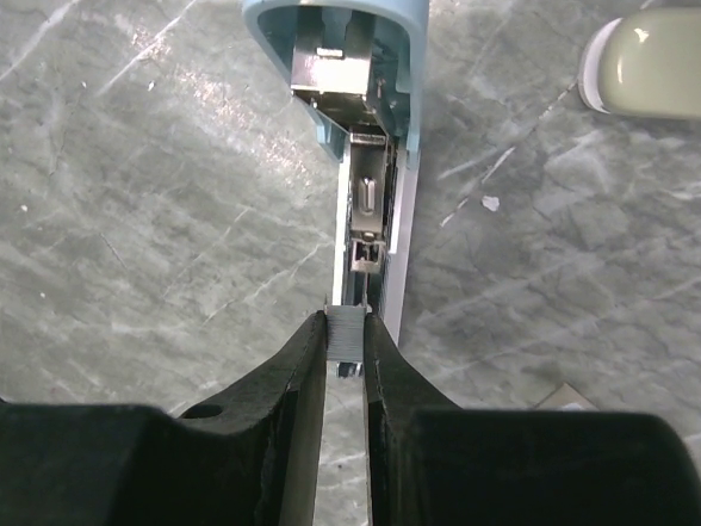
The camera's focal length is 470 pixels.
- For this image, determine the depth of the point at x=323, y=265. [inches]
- 8.0 in
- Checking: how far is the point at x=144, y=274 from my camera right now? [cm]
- 22.0 cm
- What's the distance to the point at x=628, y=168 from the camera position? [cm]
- 17.0 cm
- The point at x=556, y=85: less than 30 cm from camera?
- yes
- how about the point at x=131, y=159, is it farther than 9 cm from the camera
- yes
